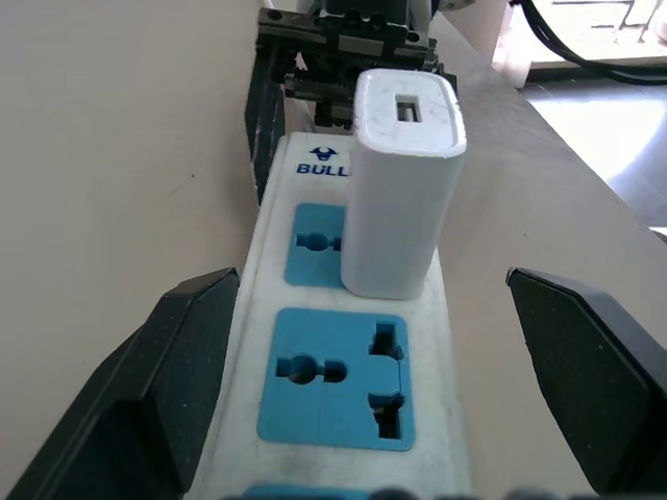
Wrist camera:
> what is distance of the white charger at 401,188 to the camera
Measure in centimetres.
It's roughly 9.4 cm from the lens.
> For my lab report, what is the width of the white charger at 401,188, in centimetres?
2.4 cm wide.
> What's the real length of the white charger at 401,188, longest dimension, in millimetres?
Approximately 64 mm.
